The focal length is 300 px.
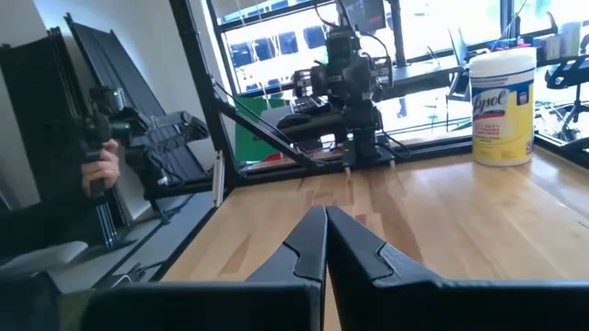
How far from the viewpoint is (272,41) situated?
3.420 meters

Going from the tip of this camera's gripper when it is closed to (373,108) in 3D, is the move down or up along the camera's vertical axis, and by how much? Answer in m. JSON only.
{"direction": "up", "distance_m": 0.153}

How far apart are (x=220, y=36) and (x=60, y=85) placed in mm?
1823

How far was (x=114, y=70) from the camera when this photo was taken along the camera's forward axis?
2537mm

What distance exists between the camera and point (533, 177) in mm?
523

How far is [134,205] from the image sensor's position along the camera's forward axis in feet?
9.534

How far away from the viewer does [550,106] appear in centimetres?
272.6

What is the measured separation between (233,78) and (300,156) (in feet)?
10.331

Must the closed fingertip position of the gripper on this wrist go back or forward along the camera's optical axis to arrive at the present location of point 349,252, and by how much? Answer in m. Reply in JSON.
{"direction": "back", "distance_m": 0.036}

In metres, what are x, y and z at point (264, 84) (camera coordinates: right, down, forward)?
(-0.430, -0.985, 3.571)

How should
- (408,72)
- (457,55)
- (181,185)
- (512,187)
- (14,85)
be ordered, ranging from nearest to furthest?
(512,187) < (181,185) < (408,72) < (14,85) < (457,55)

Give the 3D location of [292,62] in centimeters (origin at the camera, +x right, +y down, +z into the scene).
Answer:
(-9.6, -120.8, 345.1)

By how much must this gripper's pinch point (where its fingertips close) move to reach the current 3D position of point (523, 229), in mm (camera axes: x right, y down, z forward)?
(295, 68, 296)

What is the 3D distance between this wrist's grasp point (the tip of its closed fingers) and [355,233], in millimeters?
29

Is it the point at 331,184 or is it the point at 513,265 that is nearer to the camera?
the point at 513,265

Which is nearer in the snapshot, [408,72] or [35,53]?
[408,72]

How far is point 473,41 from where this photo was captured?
3103 mm

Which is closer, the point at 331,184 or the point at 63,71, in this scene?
the point at 331,184

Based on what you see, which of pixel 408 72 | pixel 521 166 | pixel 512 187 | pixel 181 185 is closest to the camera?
pixel 512 187

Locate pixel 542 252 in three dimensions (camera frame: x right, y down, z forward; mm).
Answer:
(295, 105, 360)

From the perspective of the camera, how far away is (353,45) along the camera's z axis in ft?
1.824

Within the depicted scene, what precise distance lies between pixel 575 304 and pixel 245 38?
379.5 centimetres

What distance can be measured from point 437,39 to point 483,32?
46.2 cm

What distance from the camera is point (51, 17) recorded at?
220.2 cm

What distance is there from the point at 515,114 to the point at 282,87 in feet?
10.507

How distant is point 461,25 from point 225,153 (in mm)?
3351

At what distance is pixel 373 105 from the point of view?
0.687 m
